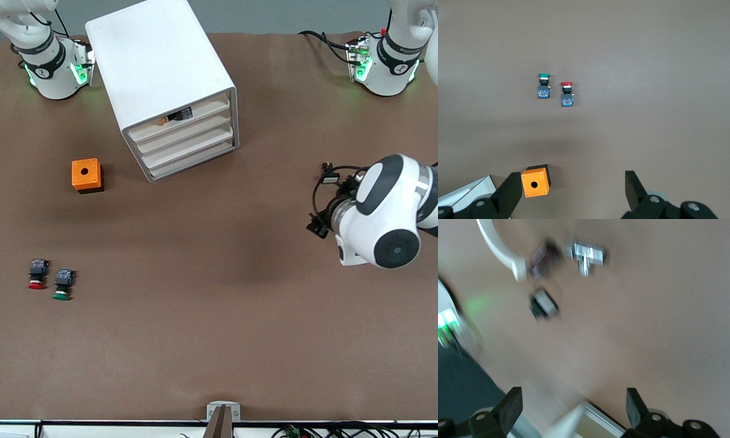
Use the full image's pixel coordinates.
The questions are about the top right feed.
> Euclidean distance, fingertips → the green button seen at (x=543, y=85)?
Roughly 17.6 in.
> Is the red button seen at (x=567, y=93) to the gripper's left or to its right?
That's left.
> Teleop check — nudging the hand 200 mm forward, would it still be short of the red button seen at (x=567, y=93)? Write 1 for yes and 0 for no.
1
